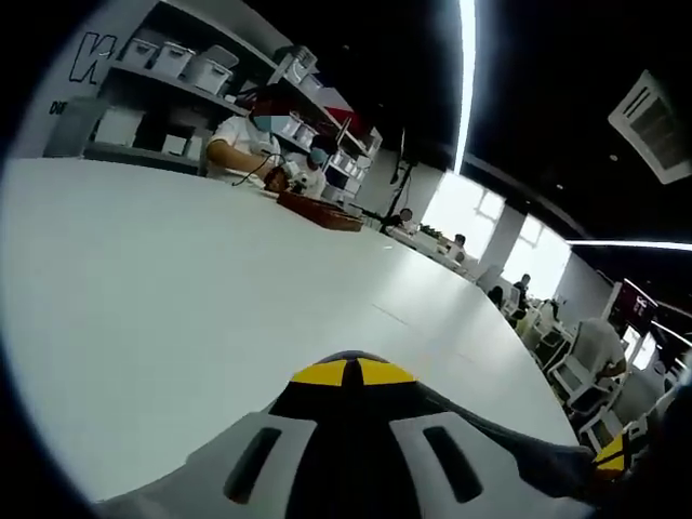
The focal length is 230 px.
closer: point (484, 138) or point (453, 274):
point (453, 274)
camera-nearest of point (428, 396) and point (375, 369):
point (428, 396)
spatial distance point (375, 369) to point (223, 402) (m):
0.086
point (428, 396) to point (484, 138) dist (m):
4.410
